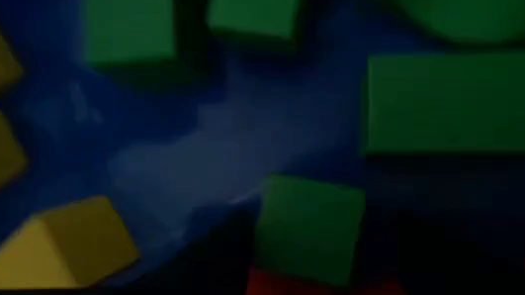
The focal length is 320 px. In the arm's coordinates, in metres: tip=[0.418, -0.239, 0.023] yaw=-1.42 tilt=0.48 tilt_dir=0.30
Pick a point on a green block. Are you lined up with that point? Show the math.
Green block: pixel (311, 226)
Where the gripper would land: (320, 222)
Offset right in the image ≈ -0.003 m
Offset up in the image ≈ -0.001 m
Image right, in the arm's axes = (cos(yaw), sin(yaw)) = (cos(-1.42), sin(-1.42)) = (0.150, -0.989)
Image up, in the arm's axes = (-sin(yaw), cos(yaw)) = (0.989, 0.150)
Move = offset right × image right + offset up × image up = -0.003 × (0.150, -0.989) + (-0.001) × (0.989, 0.150) = (-0.001, 0.003) m
Goal = tip + move = (0.418, -0.239) + (-0.001, 0.003) = (0.417, -0.236) m
Distance to move = √((-0.001)² + 0.003²) = 0.003 m
Lined up (within 0.02 m)? 0.003 < 0.02, so yes
